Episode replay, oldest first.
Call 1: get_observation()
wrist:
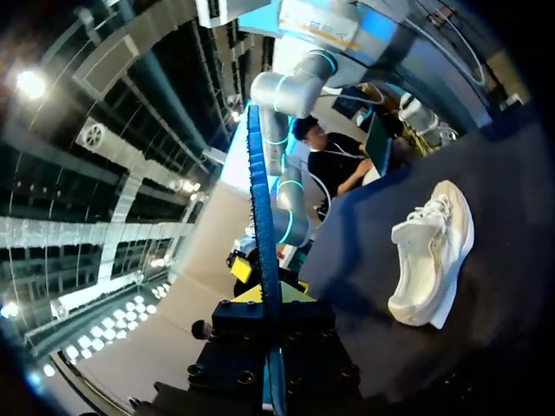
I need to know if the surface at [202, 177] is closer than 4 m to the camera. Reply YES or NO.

NO

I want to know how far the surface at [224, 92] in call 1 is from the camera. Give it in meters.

Close to 5.28 m.

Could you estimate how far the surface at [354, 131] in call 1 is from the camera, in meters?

Looks like 2.42 m.

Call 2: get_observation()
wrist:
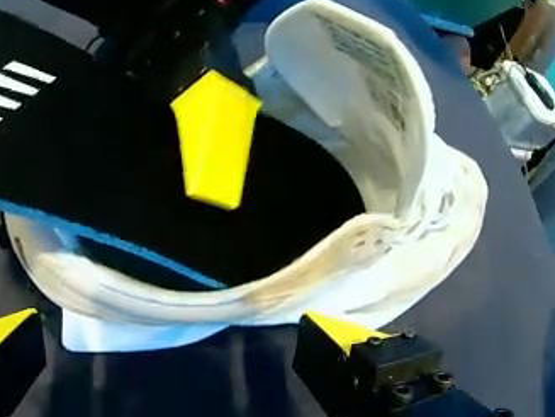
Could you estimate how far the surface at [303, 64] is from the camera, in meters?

0.13 m from the camera.

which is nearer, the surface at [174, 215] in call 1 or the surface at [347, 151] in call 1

The surface at [347, 151] in call 1 is in front.

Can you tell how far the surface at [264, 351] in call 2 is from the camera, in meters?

Close to 0.19 m.

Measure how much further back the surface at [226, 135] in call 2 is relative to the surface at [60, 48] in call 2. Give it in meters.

That's about 0.03 m.

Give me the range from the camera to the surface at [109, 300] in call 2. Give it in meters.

That's 0.11 m.

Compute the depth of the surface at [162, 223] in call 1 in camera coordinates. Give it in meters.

Close to 6.04 m.

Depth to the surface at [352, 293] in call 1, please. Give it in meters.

The camera is 0.48 m from the surface at [352, 293] in call 1.

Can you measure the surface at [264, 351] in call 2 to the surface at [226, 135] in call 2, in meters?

Somewhere around 0.13 m.

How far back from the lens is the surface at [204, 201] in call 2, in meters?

It's about 0.11 m away.

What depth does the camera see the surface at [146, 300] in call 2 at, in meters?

It's about 0.11 m away.

